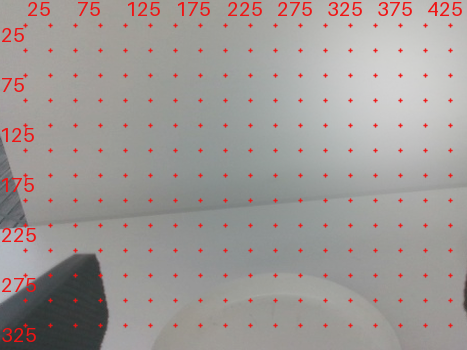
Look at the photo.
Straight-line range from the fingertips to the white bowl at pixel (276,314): 30 cm.
